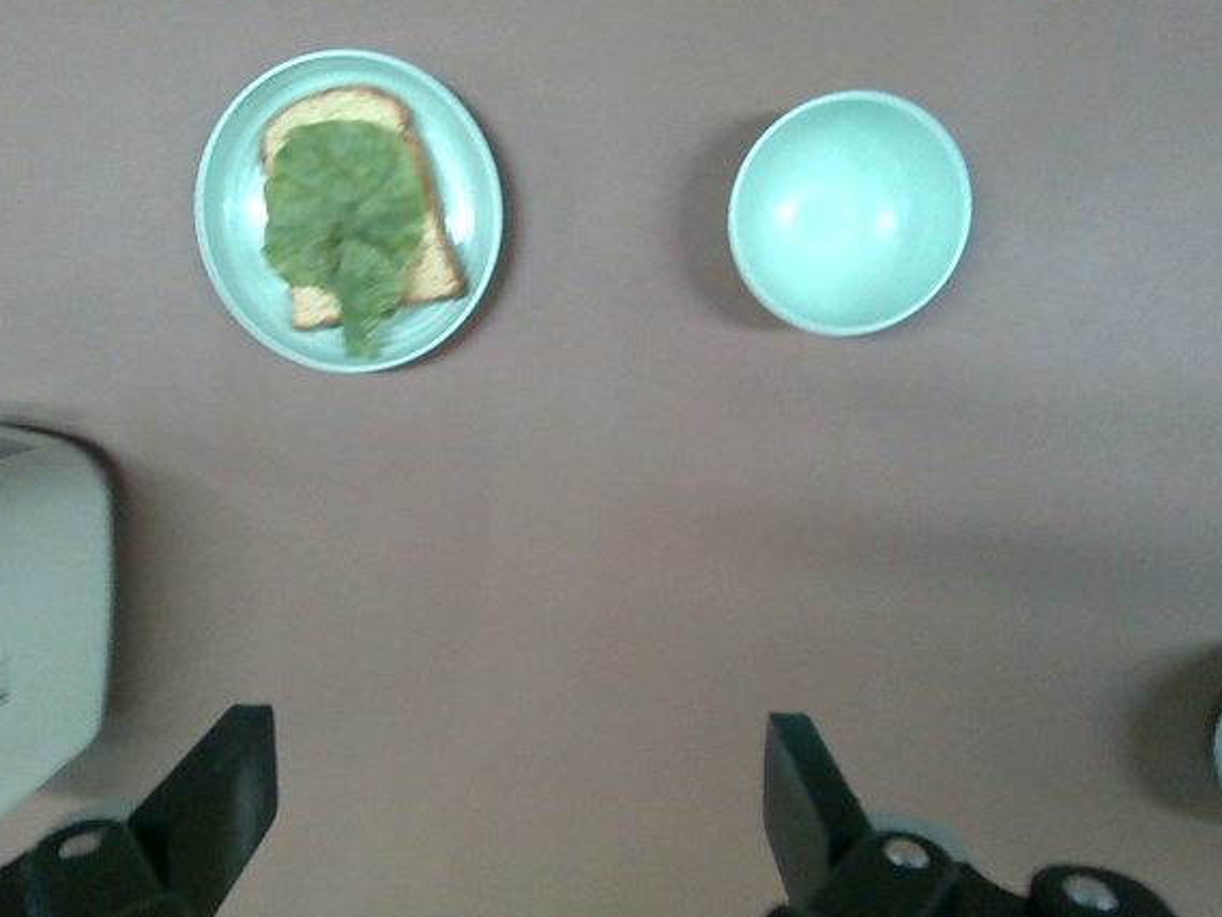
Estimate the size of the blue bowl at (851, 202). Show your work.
True size: about 13.6 cm
Edges: (849, 93), (849, 333)
Size in pixels = 333 - 93 = 240 px
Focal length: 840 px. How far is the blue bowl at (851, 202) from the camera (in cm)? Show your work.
Depth = focal length * true size / size in pixels = 840 * 13.6 / 240 = 47.6 cm
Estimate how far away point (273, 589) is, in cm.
60.4
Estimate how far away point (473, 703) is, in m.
0.606
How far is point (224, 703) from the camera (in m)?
0.624
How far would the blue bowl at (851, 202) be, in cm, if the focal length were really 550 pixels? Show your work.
Depth = focal length * true size / size in pixels = 550 * 13.6 / 240 = 31.2 cm
